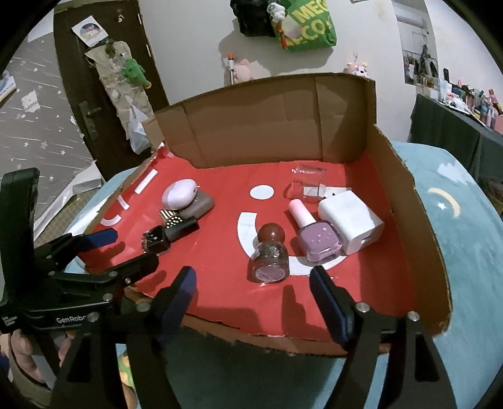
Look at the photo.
After rotating the image a quarter turn to the left, would the white block seen at (358, 226) sit below or above the glittery bottle seen at (269, 259)? -> above
If the white block seen at (358, 226) and the glittery bottle seen at (269, 259) exchange spots in this image, where does the white block seen at (358, 226) sit relative to the glittery bottle seen at (269, 259), right or left? -> left
